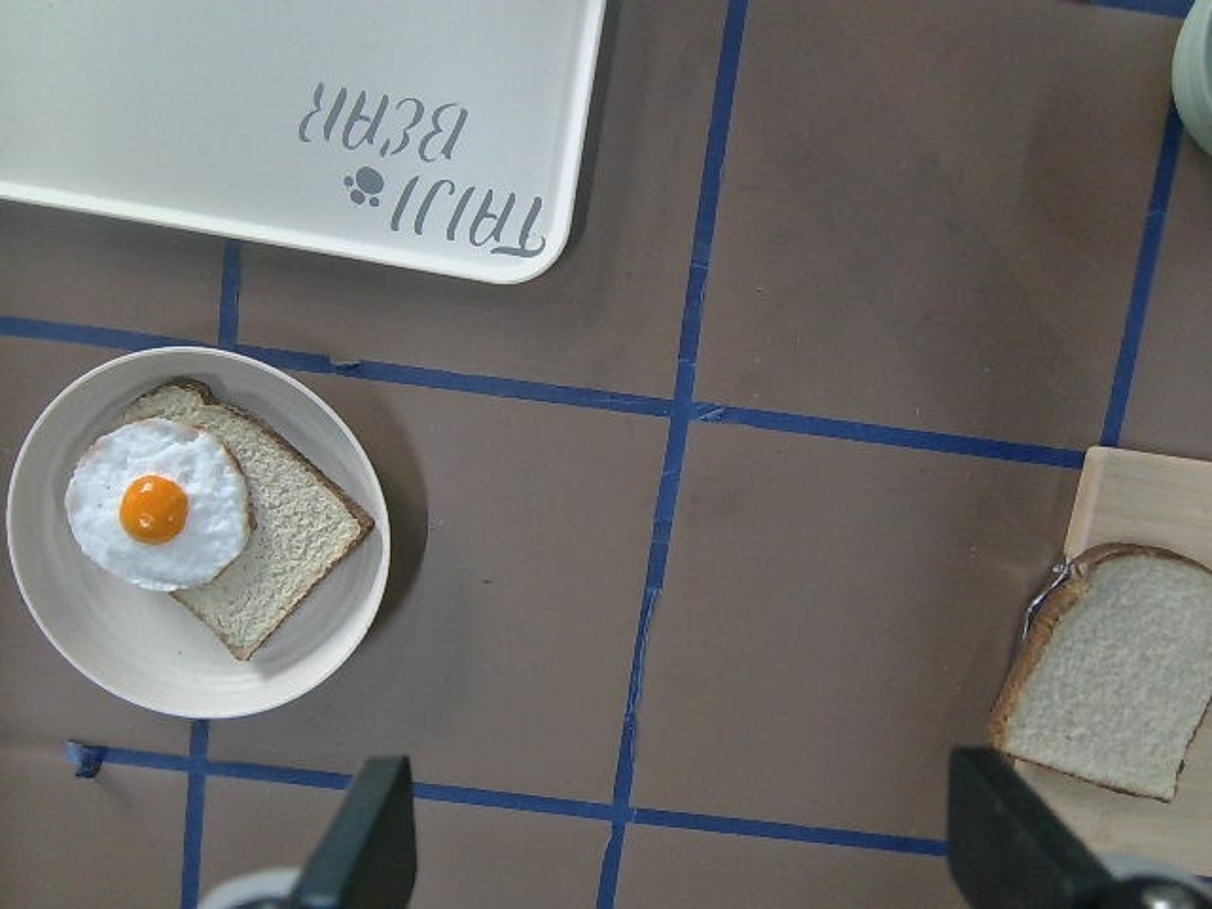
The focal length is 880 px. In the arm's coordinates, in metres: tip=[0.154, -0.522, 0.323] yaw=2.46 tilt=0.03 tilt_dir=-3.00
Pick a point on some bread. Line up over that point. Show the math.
Bread: at (1101, 705)
Spot straight below the gripper: (622, 506)
Offset right in the picture ~ 0.259 m
Offset up in the picture ~ -0.116 m
Picture right, in the arm's axes = (cos(yaw), sin(yaw)) = (cos(2.46), sin(2.46)) = (-0.777, 0.630)
Picture up, in the arm's axes = (-sin(yaw), cos(yaw)) = (-0.630, -0.777)
Move = offset right * picture right + offset up * picture up = 0.259 * (-0.777, 0.630) + (-0.116) * (-0.630, -0.777) = (-0.128, 0.253) m
Target = tip + move = (0.154, -0.522) + (-0.128, 0.253) = (0.026, -0.269) m
Distance to move = sqrt((-0.128)**2 + 0.253**2) = 0.284 m
Lined up before the move (within 0.02 m)? 0.284 >= 0.02, so no
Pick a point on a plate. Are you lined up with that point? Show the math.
Plate: at (133, 639)
Spot straight below the gripper: (622, 506)
Offset right in the picture ~ -0.272 m
Offset up in the picture ~ -0.065 m
Picture right, in the arm's axes = (cos(yaw), sin(yaw)) = (cos(2.46), sin(2.46)) = (-0.777, 0.630)
Picture up, in the arm's axes = (-sin(yaw), cos(yaw)) = (-0.630, -0.777)
Move = offset right * picture right + offset up * picture up = -0.272 * (-0.777, 0.630) + (-0.065) * (-0.630, -0.777) = (0.252, -0.121) m
Target = tip + move = (0.154, -0.522) + (0.252, -0.121) = (0.406, -0.643) m
Distance to move = sqrt(0.252**2 + (-0.121)**2) = 0.280 m
Lined up (within 0.02 m)? 0.280 >= 0.02, so no
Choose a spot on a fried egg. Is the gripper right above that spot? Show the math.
Fried egg: at (158, 493)
Spot straight below the gripper: (622, 506)
Offset right in the picture ~ -0.237 m
Offset up in the picture ~ 0.019 m
Picture right, in the arm's axes = (cos(yaw), sin(yaw)) = (cos(2.46), sin(2.46)) = (-0.777, 0.630)
Picture up, in the arm's axes = (-sin(yaw), cos(yaw)) = (-0.630, -0.777)
Move = offset right * picture right + offset up * picture up = -0.237 * (-0.777, 0.630) + 0.019 * (-0.630, -0.777) = (0.172, -0.164) m
Target = tip + move = (0.154, -0.522) + (0.172, -0.164) = (0.326, -0.686) m
Distance to move = sqrt(0.172**2 + (-0.164)**2) = 0.238 m
Lined up (within 0.02 m)? 0.238 >= 0.02, so no
